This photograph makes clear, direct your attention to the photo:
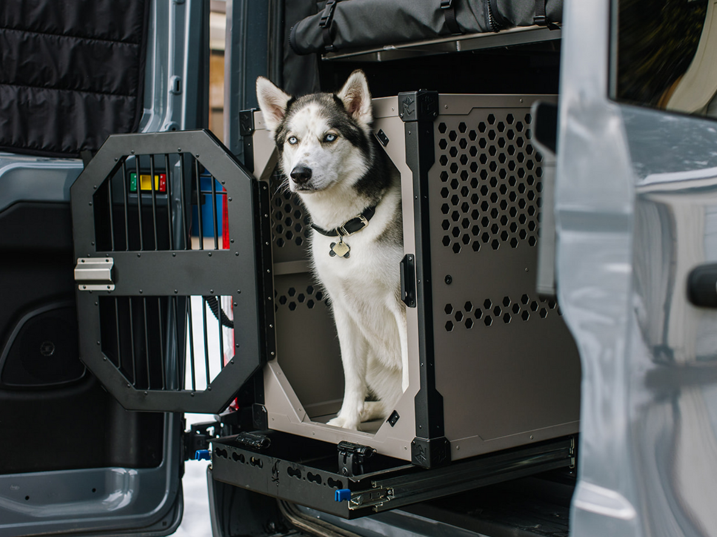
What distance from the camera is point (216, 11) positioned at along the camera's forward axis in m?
4.15

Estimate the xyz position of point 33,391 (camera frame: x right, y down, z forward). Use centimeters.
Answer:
(-107, 40, 253)

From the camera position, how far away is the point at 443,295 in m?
2.18

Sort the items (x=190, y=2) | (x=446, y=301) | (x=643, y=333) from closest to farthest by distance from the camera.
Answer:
(x=643, y=333), (x=446, y=301), (x=190, y=2)

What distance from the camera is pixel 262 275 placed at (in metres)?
2.47

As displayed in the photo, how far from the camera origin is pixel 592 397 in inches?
46.2

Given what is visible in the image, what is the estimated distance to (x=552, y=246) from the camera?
1295 mm

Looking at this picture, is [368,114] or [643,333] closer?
[643,333]

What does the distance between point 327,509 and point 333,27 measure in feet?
5.06

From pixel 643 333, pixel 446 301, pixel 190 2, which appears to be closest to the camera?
pixel 643 333

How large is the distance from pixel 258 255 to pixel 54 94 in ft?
2.90

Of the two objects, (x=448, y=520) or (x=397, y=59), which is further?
(x=397, y=59)

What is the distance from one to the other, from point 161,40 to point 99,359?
111 centimetres

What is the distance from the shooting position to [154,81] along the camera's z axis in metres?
2.70

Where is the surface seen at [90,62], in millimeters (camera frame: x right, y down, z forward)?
(-907, -696, 2611)

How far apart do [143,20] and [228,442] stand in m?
1.47

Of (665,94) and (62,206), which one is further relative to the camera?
(62,206)

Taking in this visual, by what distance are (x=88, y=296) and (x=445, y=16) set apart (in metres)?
1.43

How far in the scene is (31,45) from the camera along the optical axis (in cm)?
252

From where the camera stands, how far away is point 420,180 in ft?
6.97

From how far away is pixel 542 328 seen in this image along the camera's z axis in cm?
242

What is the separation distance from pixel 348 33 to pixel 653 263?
66.5 inches

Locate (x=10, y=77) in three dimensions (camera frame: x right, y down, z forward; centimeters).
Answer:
(-113, -62, 250)
